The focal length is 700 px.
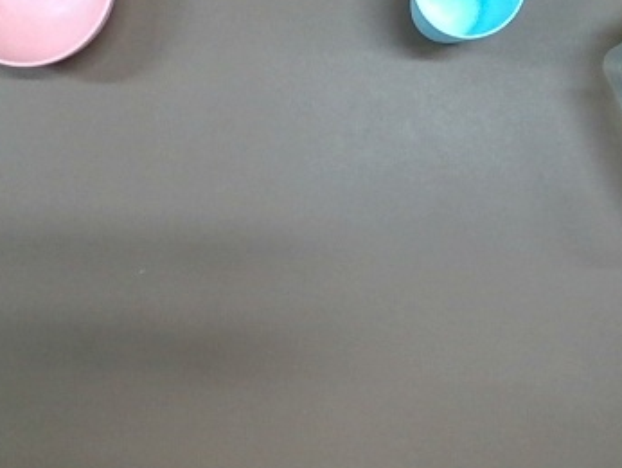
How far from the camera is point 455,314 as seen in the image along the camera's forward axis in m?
0.57

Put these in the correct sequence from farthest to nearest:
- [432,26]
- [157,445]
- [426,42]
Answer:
[157,445], [426,42], [432,26]

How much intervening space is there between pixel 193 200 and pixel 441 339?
230 millimetres

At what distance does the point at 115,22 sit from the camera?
542mm

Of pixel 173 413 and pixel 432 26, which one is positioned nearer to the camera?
pixel 432 26

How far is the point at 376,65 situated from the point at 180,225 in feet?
0.66

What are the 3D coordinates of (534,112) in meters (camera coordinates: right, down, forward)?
(0.176, -0.096, 0.549)

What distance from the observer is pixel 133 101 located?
54.9 cm

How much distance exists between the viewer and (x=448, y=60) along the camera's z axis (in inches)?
21.44

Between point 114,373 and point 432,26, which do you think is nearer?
point 432,26

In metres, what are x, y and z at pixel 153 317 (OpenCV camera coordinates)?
(-0.128, 0.068, 0.567)

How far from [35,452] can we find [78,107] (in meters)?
0.29

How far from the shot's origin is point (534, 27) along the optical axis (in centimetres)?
54.2

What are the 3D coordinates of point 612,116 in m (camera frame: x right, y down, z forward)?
(0.238, -0.093, 0.549)

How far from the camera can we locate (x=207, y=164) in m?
0.55

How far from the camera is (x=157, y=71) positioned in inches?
21.50

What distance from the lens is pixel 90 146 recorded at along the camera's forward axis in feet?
1.81

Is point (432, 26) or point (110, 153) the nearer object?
point (432, 26)

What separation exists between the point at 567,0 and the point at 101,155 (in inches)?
15.14

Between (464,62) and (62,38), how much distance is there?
1.014 feet

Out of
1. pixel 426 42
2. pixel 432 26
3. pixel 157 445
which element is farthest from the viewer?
pixel 157 445

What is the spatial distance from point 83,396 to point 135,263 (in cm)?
12.1

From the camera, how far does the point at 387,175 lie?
0.55 m
